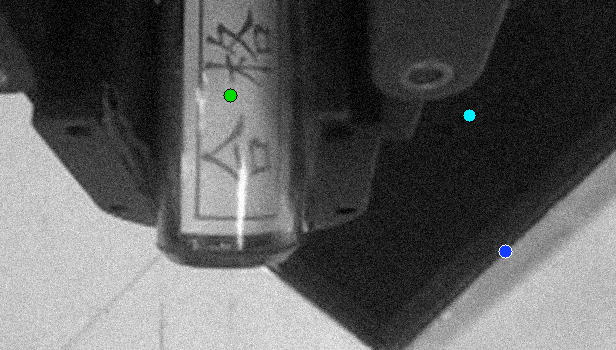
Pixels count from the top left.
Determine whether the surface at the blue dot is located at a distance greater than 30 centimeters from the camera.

no

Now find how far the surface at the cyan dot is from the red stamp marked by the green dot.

~9 centimeters

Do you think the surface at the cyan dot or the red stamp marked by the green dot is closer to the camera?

The red stamp marked by the green dot is in front.

